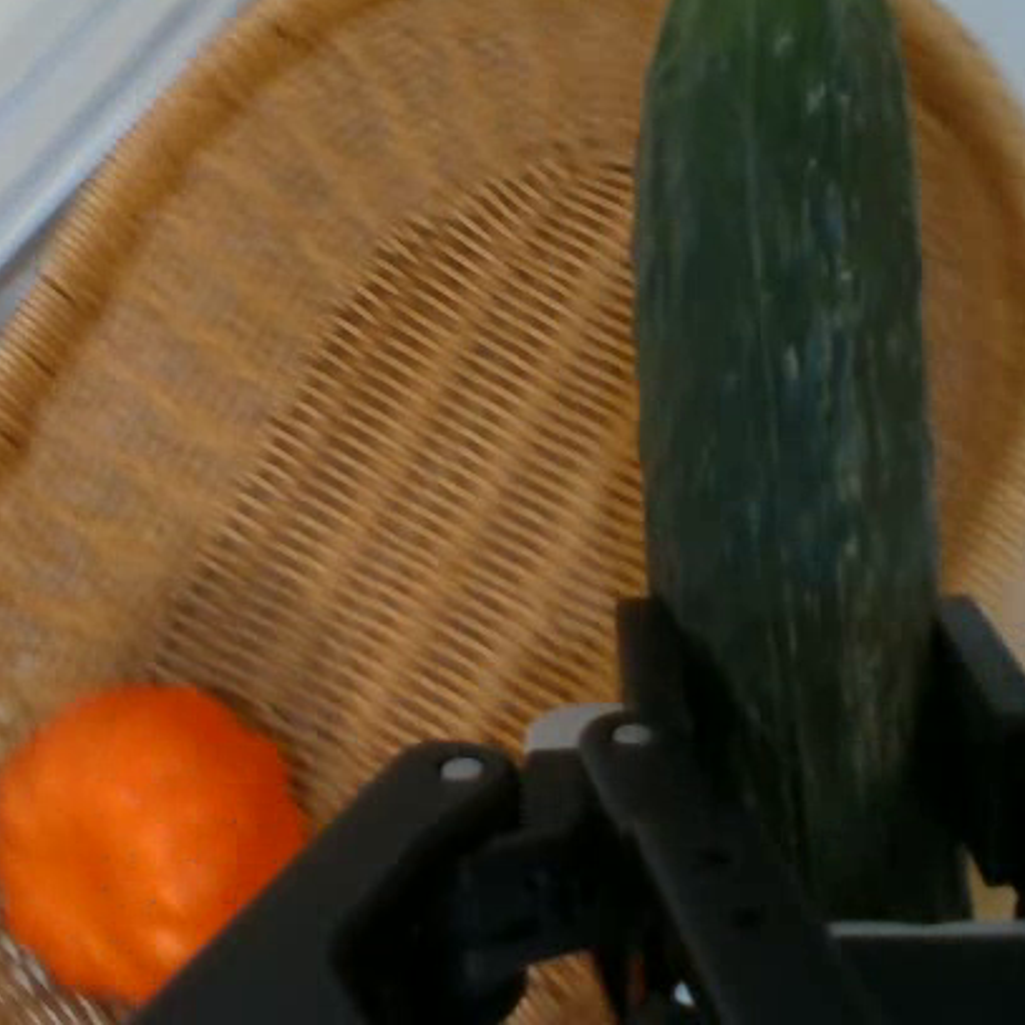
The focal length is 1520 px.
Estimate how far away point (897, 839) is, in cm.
15.6
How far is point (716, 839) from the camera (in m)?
0.115
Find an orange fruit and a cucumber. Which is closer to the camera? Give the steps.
Orange fruit: pixel (137, 832), depth ≈ 36.7 cm
Cucumber: pixel (784, 373), depth ≈ 15.6 cm
Comparison: 15.6 < 36.7
Closer to the camera: cucumber
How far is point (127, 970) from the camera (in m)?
0.368
